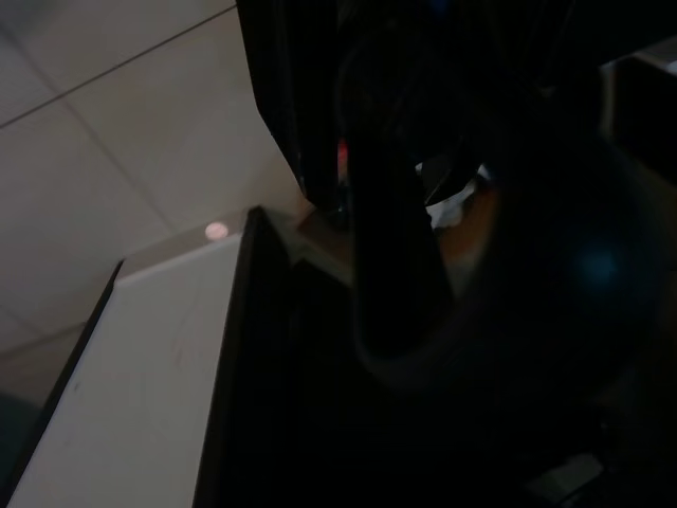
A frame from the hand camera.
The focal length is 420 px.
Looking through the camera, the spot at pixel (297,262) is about 0.923 metres away.
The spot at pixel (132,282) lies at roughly 0.850 metres from the camera.
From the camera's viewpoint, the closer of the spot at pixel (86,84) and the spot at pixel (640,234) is the spot at pixel (640,234).
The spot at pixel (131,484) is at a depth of 0.503 metres.
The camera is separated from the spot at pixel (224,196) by 0.841 metres.
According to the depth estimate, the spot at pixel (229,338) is 0.610 metres from the camera.
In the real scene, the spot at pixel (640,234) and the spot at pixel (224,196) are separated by 0.841 metres, point to point.
